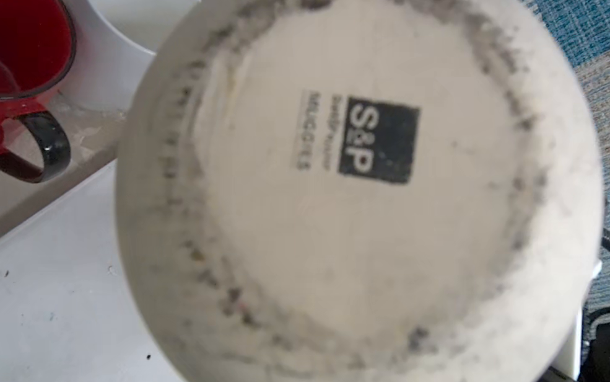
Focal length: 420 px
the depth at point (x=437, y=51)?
56 mm
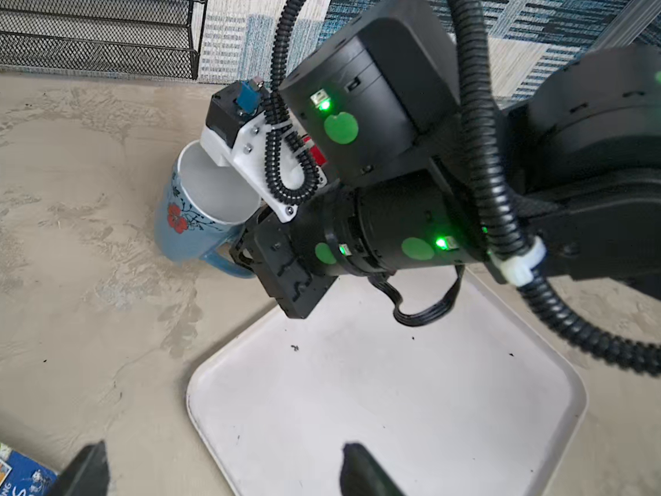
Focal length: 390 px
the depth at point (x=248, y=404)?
378 mm
